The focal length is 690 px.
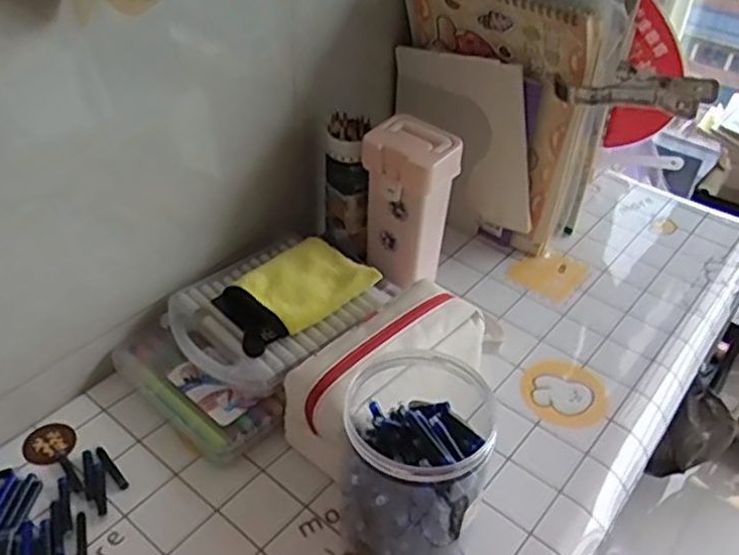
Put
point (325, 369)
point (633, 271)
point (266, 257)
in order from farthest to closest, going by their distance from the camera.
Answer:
point (633, 271), point (266, 257), point (325, 369)

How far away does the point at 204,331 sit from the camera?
2.072 ft

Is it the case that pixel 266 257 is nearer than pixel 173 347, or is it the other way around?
pixel 173 347

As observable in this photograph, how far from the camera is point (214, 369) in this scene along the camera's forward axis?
0.596 m

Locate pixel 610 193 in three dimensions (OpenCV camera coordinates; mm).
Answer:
(325, -113, 928)

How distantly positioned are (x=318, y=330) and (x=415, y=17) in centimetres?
35.5

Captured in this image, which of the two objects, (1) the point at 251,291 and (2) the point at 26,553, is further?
(1) the point at 251,291

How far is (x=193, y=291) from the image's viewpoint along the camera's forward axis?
2.176 feet

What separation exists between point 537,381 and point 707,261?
0.319 meters

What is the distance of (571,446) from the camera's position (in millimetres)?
613

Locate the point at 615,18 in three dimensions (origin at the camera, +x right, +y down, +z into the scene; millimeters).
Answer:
(221, -233, 620)

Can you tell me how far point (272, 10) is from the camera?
0.595 meters

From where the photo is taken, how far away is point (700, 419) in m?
0.841

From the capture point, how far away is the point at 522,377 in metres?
0.668

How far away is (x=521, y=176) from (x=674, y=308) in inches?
8.81

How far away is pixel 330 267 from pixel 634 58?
44.2 cm

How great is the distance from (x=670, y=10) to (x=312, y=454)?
1.389m

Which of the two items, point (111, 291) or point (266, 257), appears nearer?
point (111, 291)

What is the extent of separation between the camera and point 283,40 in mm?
623

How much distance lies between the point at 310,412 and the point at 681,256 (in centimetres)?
53.1

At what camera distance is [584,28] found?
61.5 cm

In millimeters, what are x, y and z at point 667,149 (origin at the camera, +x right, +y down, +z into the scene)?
(644, -275, 1485)

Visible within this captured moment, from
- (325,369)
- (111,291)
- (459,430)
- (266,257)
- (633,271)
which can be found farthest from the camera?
(633,271)
